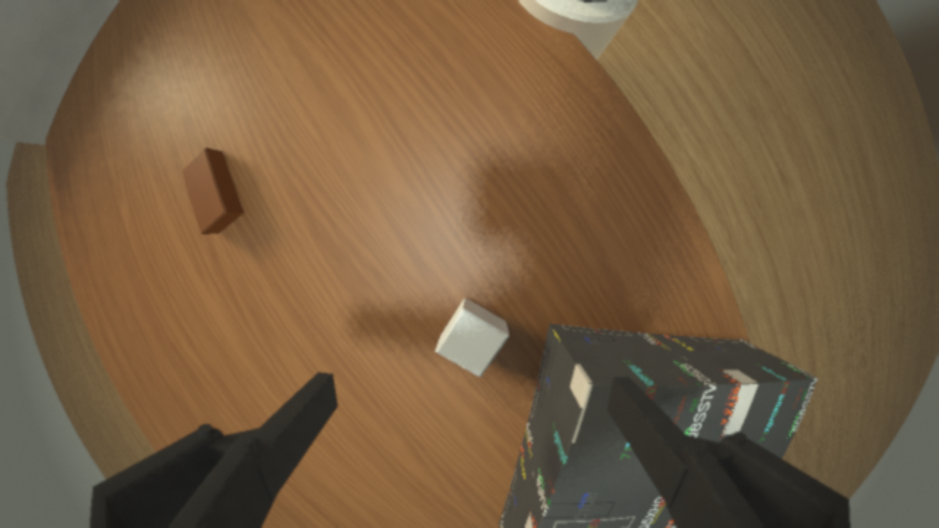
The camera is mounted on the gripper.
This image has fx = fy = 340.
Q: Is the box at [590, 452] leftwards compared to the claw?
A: no
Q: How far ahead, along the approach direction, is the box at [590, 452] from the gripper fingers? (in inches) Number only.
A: 0.4
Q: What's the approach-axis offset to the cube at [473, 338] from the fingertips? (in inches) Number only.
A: 2.6
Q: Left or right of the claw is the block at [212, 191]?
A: left
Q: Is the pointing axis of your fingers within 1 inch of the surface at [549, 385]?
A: no
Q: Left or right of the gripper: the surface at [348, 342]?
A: left
